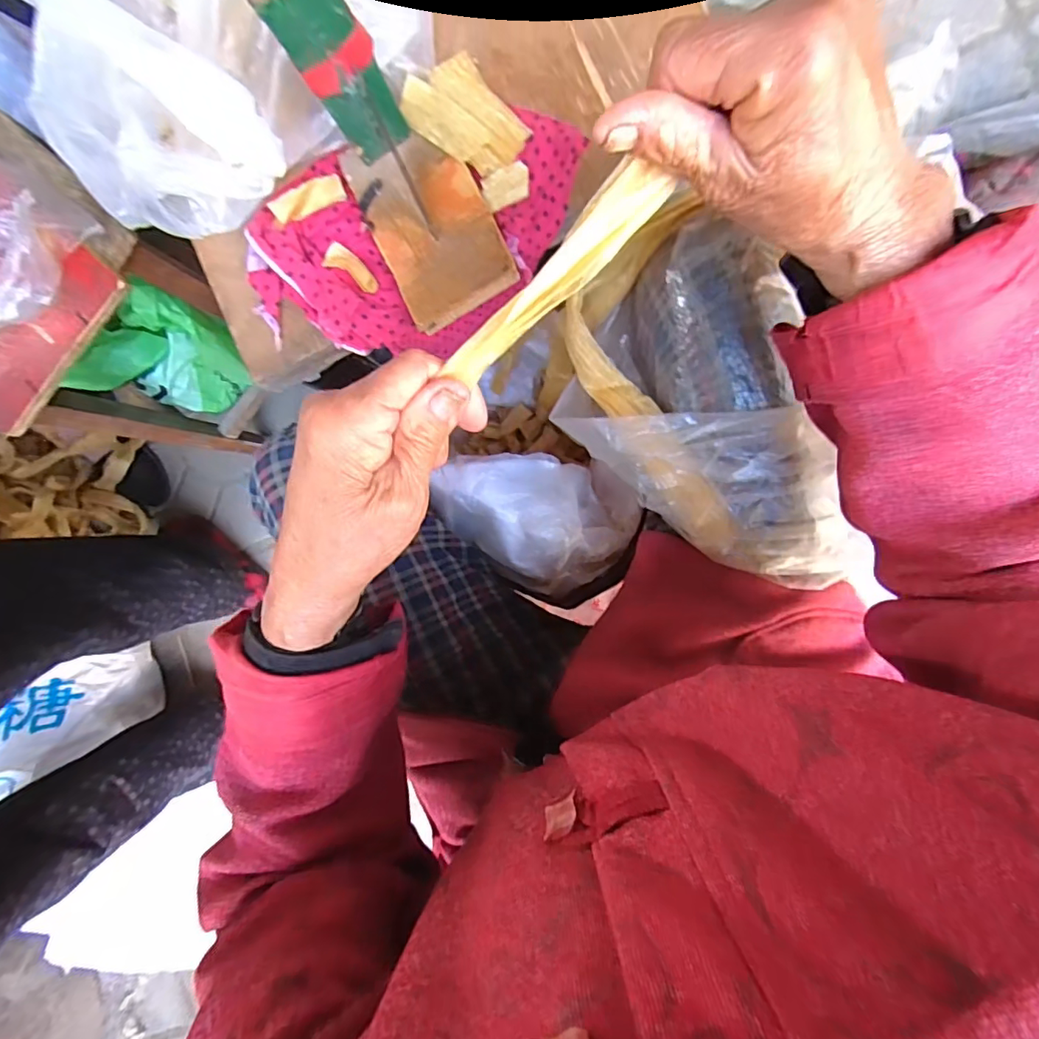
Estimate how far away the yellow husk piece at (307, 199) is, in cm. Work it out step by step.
Edge pixels: (272, 214), (342, 183)
Physical size ≈ 5.4 cm
Apparent size = √((342 − 272)² + (214 − 183)²) = 77 px
Focal length ≈ 520 px
Depth = focal length × physical size ÷ apparent size = 520 × 5.4 ÷ 77 = 36.5 cm
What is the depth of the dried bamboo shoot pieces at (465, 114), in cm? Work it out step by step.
Edge pixels: (411, 75), (491, 173)
Physical size ≈ 8.6 cm
Apparent size = √((491 − 411)² + (173 − 75)²) = 127 px
Depth = focal length × physical size ÷ apparent size = 520 × 8.6 ÷ 127 = 35.2 cm
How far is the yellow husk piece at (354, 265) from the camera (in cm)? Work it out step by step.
Edge pixels: (325, 252), (379, 286)
Physical size ≈ 4.6 cm
Apparent size = √((379 − 325)² + (286 − 252)²) = 64 px
Depth = focal length × physical size ÷ apparent size = 520 × 4.6 ÷ 64 = 37.4 cm
